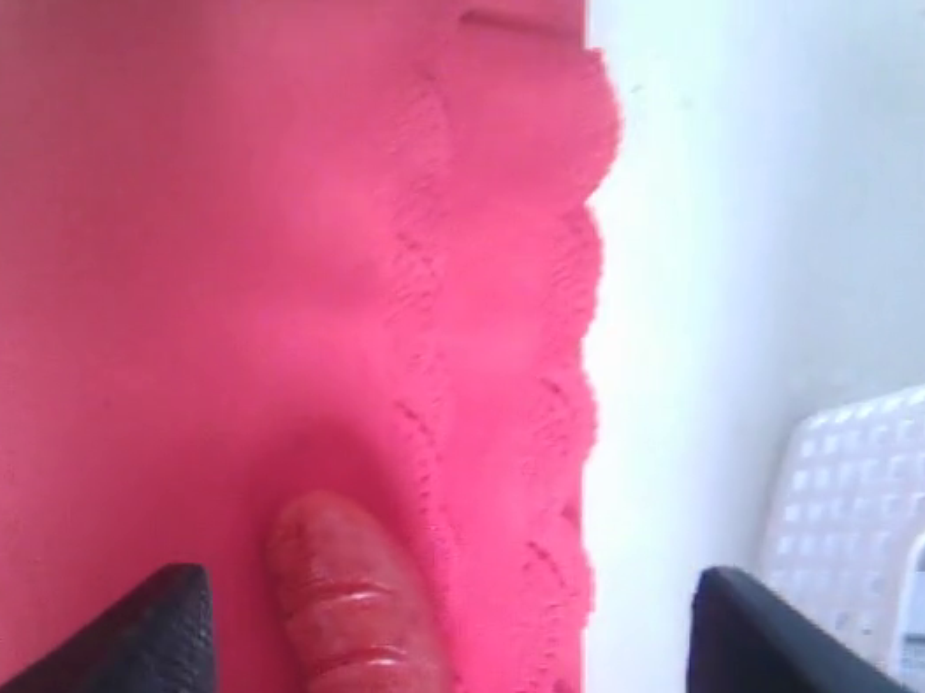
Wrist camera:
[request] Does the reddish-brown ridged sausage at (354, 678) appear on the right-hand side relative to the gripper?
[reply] No
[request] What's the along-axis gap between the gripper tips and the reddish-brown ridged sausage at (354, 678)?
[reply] Approx. 1.3 in.
